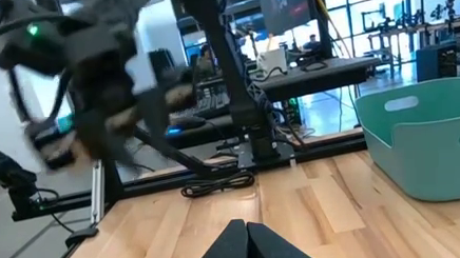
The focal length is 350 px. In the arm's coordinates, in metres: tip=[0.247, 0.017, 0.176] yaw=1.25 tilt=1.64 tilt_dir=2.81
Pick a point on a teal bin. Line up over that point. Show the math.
Teal bin: at (456, 130)
Where the gripper would land: below the image
Gap right in the image ~ 0.256 m
Gap up in the image ~ 0.296 m
Image right, in the arm's axes = (cos(yaw), sin(yaw)) = (cos(1.25), sin(1.25)) = (0.315, 0.949)
Image up, in the arm's axes = (-sin(yaw), cos(yaw)) = (-0.949, 0.315)
Move = gap right * image right + gap up * image up = 0.256 * (0.315, 0.949) + 0.296 * (-0.949, 0.315) = (-0.200, 0.336) m
Goal = tip + move = (0.247, 0.017) + (-0.200, 0.336) = (0.047, 0.353) m
Length of the move = sqrt((-0.200)**2 + 0.336**2) = 0.391 m
Already lined up (within 0.02 m)? 0.391 >= 0.02, so no
